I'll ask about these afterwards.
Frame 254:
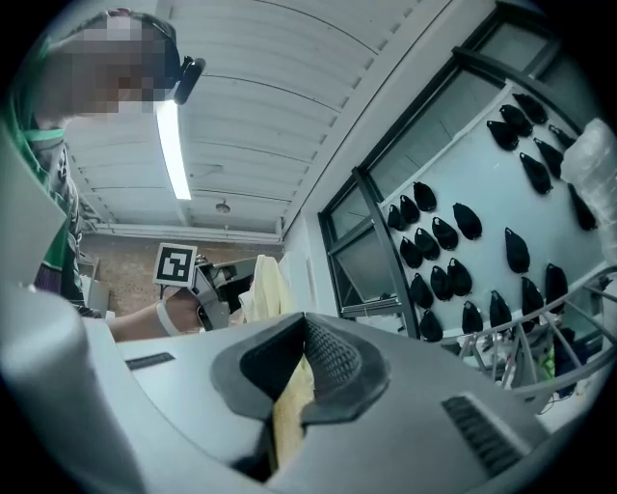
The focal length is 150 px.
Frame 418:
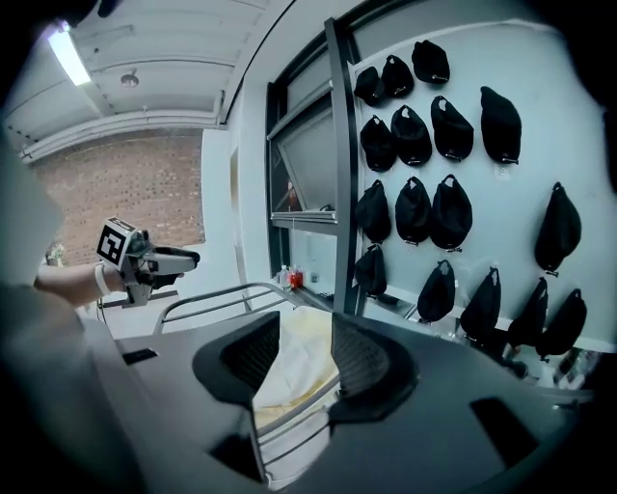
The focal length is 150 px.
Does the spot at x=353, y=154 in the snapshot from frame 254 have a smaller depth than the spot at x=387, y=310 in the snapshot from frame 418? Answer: no
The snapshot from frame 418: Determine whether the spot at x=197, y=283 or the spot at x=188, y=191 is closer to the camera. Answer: the spot at x=197, y=283
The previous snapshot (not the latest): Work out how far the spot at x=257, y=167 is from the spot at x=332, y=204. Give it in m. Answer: approx. 1.19 m
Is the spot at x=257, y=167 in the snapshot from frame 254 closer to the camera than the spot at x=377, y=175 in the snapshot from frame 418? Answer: no
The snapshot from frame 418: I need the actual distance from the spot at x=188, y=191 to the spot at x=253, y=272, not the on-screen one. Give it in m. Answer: approx. 1.63 m
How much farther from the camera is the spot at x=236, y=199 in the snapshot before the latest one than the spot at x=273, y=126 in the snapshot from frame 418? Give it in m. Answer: 0.98 m
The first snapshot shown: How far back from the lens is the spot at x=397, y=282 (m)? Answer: approx. 1.06 m
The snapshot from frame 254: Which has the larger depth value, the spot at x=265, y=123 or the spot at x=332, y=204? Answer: the spot at x=332, y=204
